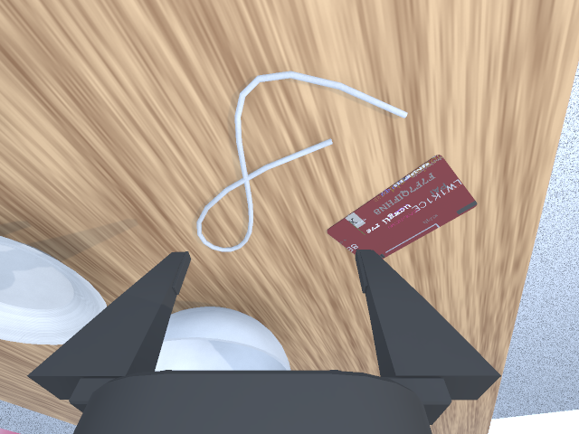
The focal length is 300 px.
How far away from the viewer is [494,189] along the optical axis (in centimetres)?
18.6

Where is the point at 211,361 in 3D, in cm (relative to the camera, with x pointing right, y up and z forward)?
(-8.3, -15.3, 31.2)

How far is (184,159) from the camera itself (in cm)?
17.0

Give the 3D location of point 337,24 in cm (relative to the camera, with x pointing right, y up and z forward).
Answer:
(2.1, 8.3, 12.8)

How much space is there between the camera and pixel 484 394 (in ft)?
1.397

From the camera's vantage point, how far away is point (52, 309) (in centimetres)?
26.1

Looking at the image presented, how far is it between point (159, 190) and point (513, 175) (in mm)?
217

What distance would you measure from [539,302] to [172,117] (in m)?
2.405

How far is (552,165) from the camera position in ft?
0.574

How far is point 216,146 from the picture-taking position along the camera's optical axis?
6.48 inches

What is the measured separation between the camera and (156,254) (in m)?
0.222

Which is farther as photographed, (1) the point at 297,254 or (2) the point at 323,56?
(1) the point at 297,254

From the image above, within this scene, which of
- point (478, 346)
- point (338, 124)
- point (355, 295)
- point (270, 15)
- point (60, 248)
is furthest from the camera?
point (478, 346)

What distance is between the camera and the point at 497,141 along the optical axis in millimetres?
165

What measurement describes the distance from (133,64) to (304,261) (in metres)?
0.163

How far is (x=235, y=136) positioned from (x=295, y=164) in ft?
0.121
